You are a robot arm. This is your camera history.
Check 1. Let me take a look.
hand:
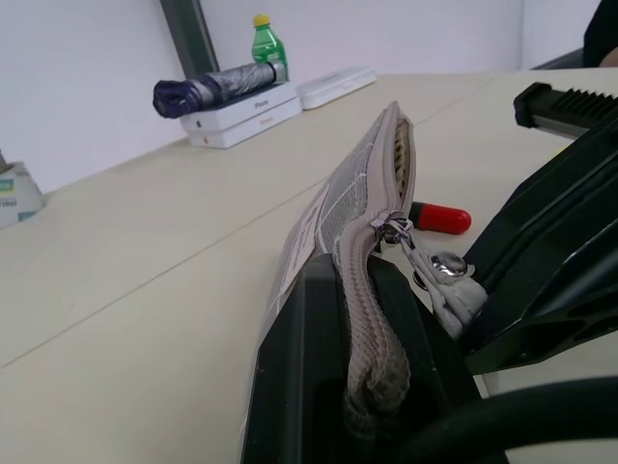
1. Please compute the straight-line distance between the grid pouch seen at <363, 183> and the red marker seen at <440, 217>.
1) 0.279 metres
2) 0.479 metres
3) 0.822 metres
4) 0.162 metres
4)
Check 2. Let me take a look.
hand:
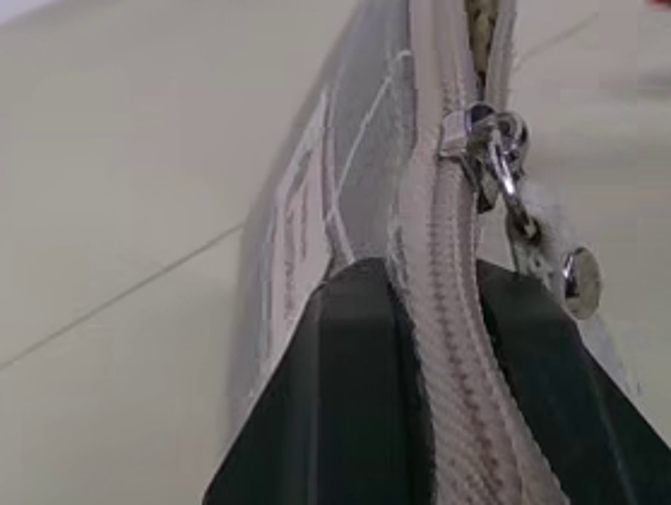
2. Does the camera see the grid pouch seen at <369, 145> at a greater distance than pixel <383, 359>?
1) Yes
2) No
1)
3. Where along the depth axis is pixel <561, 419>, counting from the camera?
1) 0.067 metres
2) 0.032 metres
1)
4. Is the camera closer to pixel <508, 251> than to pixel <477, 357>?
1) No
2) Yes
1)
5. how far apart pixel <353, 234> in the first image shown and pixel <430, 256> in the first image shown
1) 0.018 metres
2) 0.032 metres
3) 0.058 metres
1)
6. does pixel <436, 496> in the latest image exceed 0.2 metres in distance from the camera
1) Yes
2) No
2)
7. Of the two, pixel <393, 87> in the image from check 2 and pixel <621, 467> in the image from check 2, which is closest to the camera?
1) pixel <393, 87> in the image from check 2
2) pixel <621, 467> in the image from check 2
2)
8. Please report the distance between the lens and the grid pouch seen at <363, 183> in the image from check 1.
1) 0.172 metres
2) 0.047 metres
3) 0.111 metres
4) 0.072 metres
3)
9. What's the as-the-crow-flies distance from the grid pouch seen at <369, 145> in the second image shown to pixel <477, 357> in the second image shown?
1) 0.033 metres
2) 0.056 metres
2)
